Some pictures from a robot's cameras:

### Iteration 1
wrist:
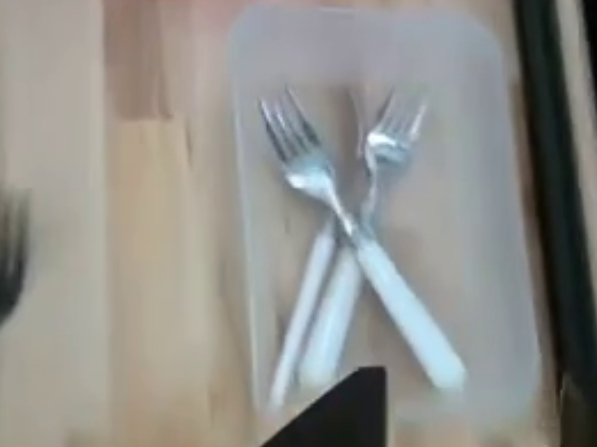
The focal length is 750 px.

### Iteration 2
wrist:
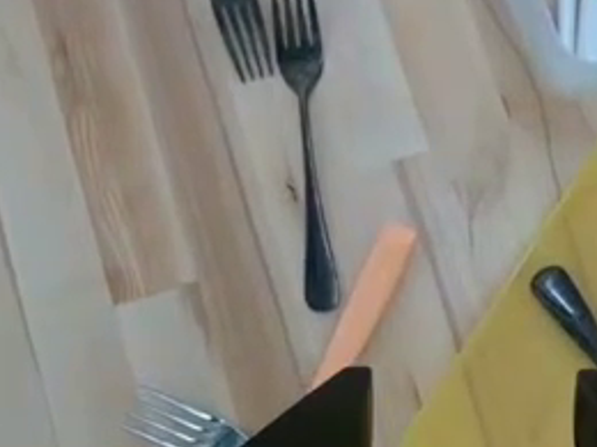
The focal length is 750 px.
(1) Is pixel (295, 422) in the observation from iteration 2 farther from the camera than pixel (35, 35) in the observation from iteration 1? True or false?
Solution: false
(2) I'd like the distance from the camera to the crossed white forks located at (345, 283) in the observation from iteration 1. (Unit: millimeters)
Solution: 366 millimetres
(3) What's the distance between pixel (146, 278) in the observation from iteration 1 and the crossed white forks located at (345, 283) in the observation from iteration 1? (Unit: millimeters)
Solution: 95 millimetres
